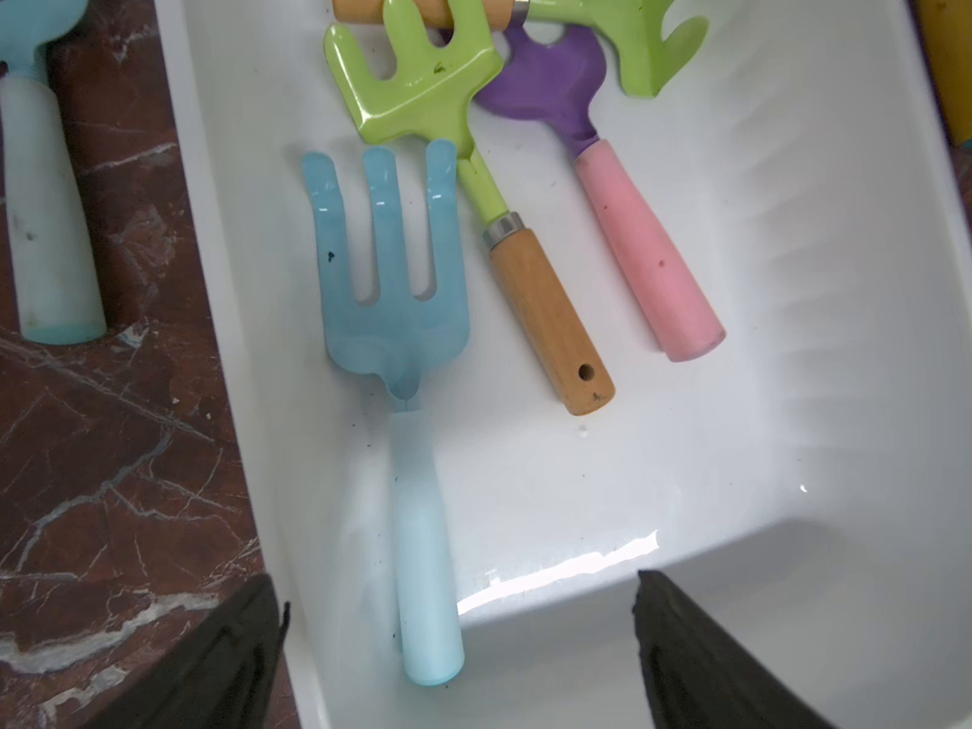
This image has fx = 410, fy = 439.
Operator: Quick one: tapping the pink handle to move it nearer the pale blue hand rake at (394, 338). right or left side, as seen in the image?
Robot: right
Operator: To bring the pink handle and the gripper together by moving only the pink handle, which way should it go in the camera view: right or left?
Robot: left
